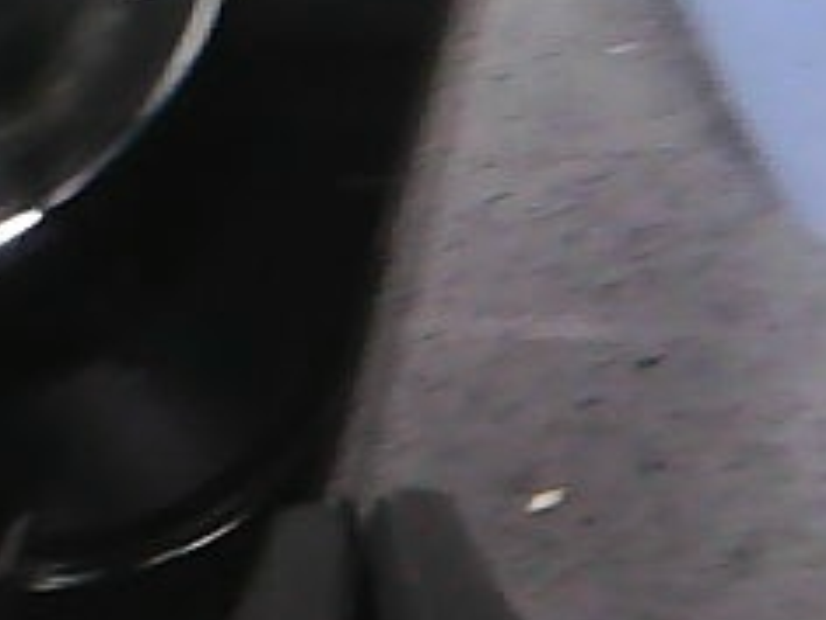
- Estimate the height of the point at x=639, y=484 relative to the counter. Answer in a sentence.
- It's 0.0 cm up.
